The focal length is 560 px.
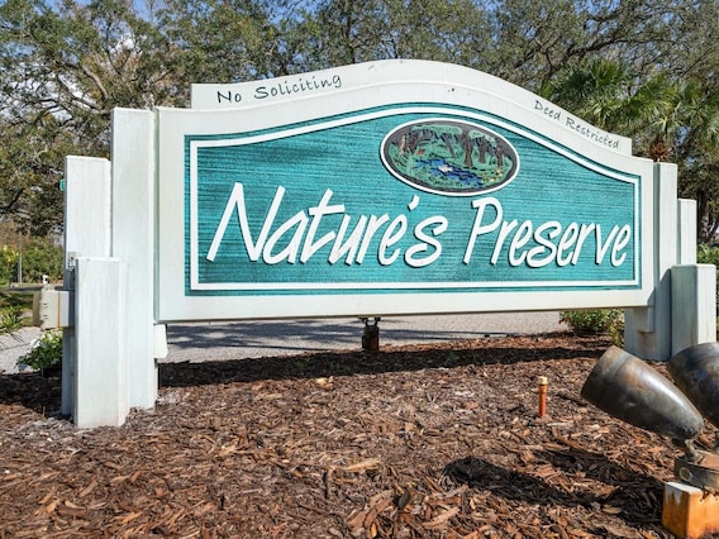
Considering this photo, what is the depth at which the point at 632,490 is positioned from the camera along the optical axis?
297cm

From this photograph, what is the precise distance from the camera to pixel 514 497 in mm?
2904

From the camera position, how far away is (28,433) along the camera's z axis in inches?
147

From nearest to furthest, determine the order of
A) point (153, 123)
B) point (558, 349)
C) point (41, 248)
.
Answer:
point (153, 123) < point (558, 349) < point (41, 248)

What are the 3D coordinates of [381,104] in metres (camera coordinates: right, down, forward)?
(0.20, -1.48, 5.02)

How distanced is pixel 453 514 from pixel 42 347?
432cm

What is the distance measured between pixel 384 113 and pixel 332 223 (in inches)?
44.1

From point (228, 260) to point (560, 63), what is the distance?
1528 centimetres

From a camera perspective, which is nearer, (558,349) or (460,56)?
(558,349)

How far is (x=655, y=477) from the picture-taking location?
10.1 ft

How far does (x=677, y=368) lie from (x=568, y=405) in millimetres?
1525

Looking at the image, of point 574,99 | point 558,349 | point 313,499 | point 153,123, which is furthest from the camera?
point 574,99

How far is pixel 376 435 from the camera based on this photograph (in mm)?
3667

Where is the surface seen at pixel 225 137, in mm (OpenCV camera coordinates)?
(-1078, -1067, 4518)

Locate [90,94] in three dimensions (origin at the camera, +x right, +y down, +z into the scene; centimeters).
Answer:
(-796, -519, 1656)

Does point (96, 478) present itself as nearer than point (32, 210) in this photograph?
Yes

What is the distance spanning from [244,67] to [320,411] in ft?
38.5

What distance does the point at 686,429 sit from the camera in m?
2.55

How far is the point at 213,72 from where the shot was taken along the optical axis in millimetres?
13546

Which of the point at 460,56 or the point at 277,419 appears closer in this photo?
the point at 277,419

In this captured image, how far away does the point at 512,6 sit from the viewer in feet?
52.4

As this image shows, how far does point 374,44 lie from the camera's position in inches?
561

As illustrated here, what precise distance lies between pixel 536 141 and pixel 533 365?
7.39 feet
